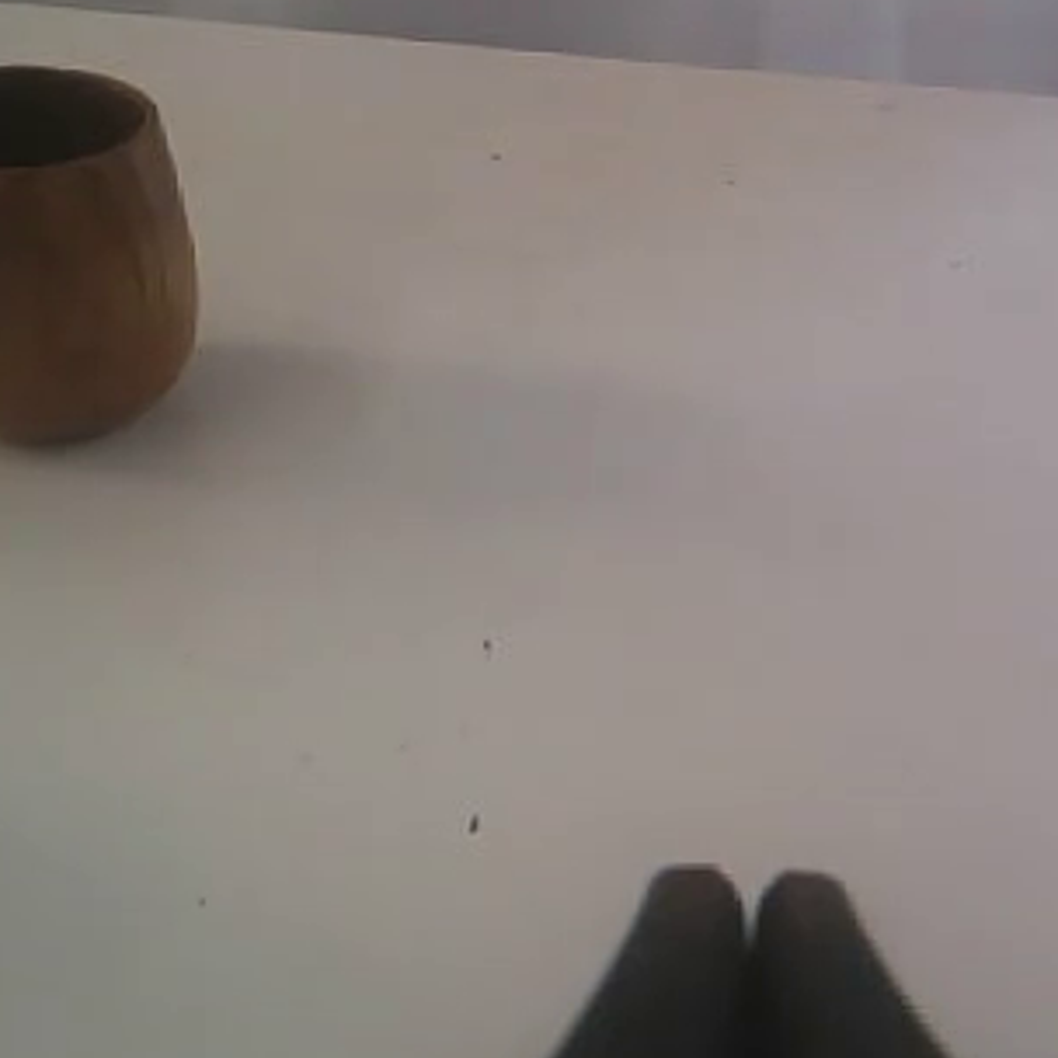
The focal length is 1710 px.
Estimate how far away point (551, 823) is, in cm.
34.7
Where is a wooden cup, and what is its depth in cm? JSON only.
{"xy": [26, 210], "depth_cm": 39.6}
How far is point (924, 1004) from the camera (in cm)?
31.6
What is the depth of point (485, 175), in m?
0.606
